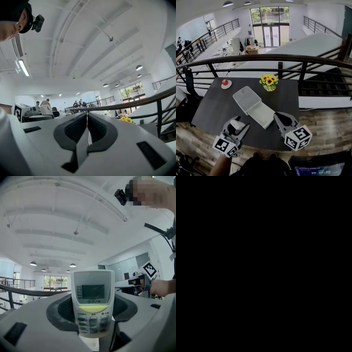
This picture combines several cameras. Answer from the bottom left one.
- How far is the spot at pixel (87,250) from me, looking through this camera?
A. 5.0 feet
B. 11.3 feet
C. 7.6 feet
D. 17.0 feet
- D. 17.0 feet
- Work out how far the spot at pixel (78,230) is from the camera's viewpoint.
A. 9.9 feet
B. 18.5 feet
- A. 9.9 feet
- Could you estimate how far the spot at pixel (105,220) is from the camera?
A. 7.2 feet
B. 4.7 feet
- A. 7.2 feet
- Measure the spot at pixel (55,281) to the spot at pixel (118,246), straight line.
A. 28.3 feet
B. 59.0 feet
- A. 28.3 feet
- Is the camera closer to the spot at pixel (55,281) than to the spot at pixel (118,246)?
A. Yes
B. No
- B. No
